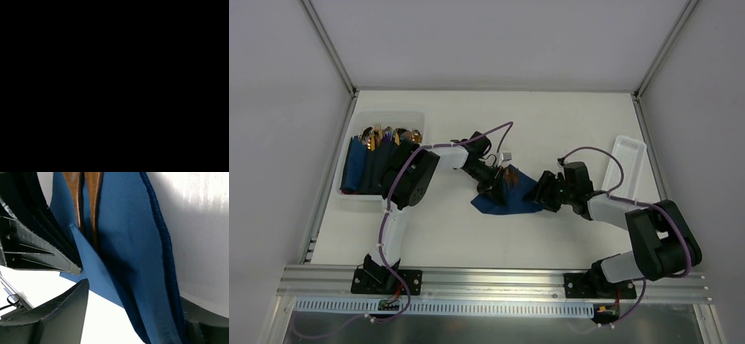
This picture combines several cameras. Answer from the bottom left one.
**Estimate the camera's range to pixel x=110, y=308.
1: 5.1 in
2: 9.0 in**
2

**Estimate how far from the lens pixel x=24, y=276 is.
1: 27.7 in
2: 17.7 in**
2

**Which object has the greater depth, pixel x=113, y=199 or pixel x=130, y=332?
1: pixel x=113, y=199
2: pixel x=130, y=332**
2

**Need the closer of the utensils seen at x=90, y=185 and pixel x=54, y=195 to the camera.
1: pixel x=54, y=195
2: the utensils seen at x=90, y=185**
2

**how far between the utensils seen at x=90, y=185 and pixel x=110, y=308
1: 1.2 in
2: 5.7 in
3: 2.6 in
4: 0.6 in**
2

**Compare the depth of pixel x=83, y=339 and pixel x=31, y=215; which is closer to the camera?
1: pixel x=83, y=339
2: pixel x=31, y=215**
2

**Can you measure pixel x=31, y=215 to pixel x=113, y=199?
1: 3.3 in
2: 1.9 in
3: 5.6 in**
1

